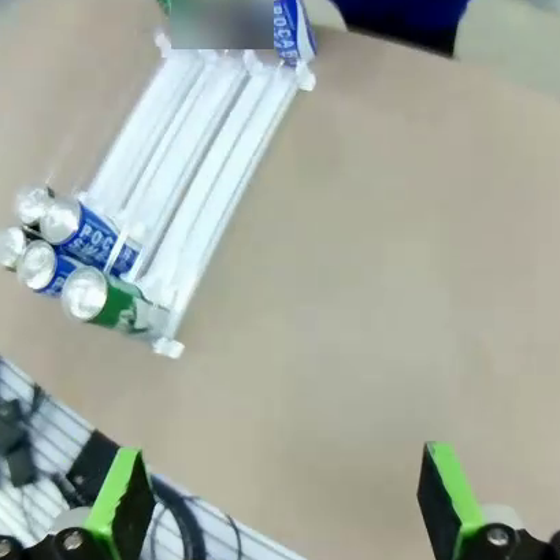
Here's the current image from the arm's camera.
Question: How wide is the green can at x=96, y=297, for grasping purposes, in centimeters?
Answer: 5

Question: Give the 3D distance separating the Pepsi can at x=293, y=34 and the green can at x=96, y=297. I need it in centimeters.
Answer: 37

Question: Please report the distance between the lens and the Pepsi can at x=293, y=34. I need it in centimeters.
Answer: 53

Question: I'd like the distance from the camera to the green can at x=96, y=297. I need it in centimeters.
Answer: 44

